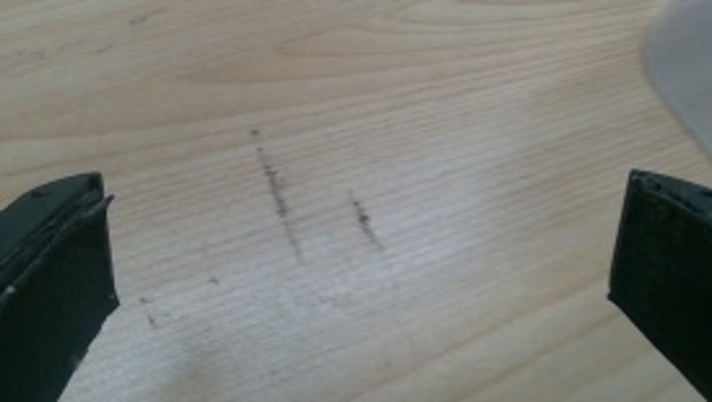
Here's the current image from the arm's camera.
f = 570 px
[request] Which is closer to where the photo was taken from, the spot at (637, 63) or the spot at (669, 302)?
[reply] the spot at (669, 302)
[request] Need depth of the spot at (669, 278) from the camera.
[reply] 8.8 cm
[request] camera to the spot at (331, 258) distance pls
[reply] 15.8 cm
